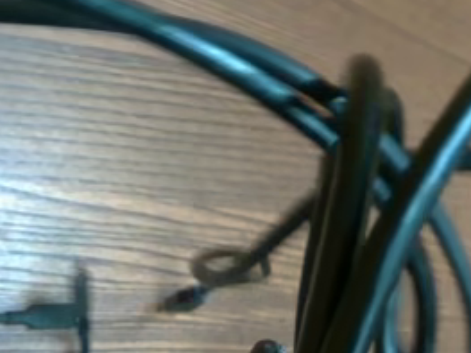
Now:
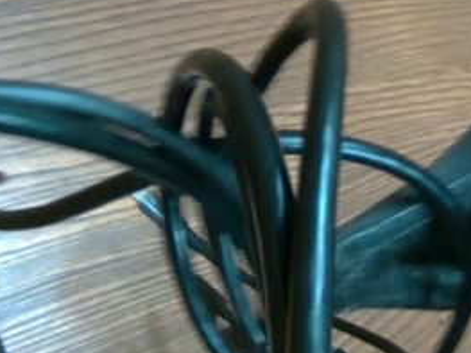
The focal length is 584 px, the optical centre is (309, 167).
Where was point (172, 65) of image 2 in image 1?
[298, 162]
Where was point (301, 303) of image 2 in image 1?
on the gripper
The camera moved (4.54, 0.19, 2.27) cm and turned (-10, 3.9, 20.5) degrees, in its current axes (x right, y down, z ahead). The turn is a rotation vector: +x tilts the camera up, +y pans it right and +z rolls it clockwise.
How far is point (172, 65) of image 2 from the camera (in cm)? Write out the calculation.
Same point in image 1: (298, 162)
Lens distortion: small
Without the rotation = (298, 162) rotated by (10, -3.9, -20.5) degrees = (239, 72)
Parallax in x = 239 − 172 = 67 px
Pixels from centre = 239 − 309 = -70 px
Depth = (focal length × move right − pixels from centre × move ahead) ÷ parallax = (584 × 4.54 − (-70) × 2.27) ÷ 67 = (2651.36 − (-158.9)) ÷ 67 = 2810.26 ÷ 67 = 41.9 cm
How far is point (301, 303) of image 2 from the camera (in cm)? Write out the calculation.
Same point in image 1: it moves with the camera, so can't triangulate
Depth ≈ 7.1 cm
